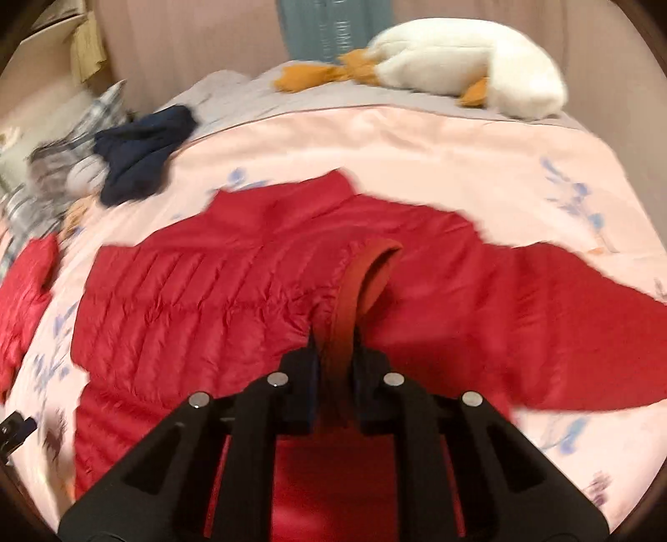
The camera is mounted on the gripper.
- nearer item, pixel (x=434, y=125) vs pixel (x=247, y=105): pixel (x=434, y=125)
- distance pixel (x=220, y=119) to pixel (x=247, y=105): 8.4 cm
- distance between pixel (x=528, y=132) and pixel (x=336, y=80): 49.2 cm
- pixel (x=406, y=160) z distance from camera: 32.9 cm
- pixel (x=220, y=119) depth estimate: 49.7 cm
- far object pixel (x=452, y=125) vs pixel (x=336, y=80): pixel (x=336, y=80)
